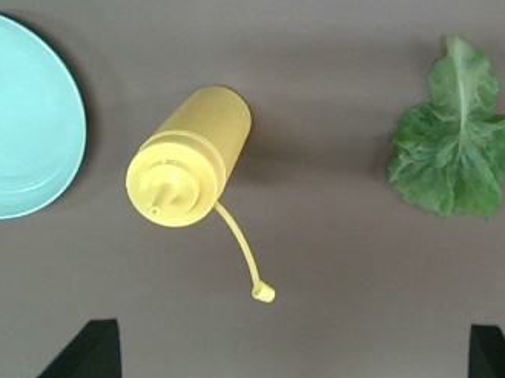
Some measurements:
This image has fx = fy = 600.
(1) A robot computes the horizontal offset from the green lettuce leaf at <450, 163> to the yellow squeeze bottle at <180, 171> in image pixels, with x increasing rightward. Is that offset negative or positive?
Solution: negative
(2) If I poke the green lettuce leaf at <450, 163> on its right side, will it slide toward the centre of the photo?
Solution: yes
